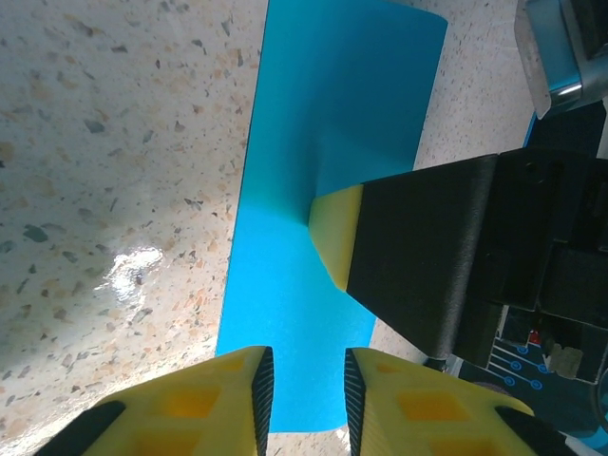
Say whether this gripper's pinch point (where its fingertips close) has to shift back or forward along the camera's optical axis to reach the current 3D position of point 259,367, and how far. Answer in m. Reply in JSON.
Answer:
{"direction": "back", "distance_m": 0.017}

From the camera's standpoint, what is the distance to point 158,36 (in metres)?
0.086

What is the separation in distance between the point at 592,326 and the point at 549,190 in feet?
0.127

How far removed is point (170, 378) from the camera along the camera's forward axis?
7.1 cm

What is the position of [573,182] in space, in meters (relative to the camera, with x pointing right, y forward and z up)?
(0.068, 0.093, 0.011)

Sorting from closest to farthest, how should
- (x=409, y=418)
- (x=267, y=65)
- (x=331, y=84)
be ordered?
(x=409, y=418), (x=267, y=65), (x=331, y=84)

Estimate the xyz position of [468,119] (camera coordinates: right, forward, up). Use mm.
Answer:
(129, 287, 85)

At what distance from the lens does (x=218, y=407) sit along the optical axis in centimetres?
6.3

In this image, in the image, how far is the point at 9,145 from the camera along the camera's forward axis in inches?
2.78

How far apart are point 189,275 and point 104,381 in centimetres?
3.7

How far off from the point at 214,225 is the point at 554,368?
10.8 centimetres

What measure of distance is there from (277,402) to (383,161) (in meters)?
0.124

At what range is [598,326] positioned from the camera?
3.69 inches

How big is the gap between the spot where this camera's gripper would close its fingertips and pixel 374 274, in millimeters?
35

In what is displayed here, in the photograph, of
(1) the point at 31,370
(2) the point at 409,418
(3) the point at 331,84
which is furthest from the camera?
(3) the point at 331,84

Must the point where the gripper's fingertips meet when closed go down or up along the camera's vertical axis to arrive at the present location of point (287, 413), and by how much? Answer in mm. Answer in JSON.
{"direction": "down", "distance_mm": 59}

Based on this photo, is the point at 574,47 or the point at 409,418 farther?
the point at 574,47

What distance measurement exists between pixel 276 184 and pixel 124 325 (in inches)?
2.63

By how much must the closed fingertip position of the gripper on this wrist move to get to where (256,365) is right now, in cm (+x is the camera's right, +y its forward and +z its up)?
(-1.1, -1.6, 0.6)

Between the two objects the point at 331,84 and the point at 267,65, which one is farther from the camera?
the point at 331,84

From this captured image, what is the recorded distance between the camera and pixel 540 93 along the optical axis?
13.1 centimetres

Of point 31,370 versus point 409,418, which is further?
point 31,370

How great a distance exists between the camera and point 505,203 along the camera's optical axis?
101mm

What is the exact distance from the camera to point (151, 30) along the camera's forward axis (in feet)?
0.276

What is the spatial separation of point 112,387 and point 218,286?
4.3 cm

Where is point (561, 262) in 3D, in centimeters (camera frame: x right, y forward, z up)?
(6.8, 9.6, -0.9)

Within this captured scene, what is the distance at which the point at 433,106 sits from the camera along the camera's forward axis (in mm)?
225
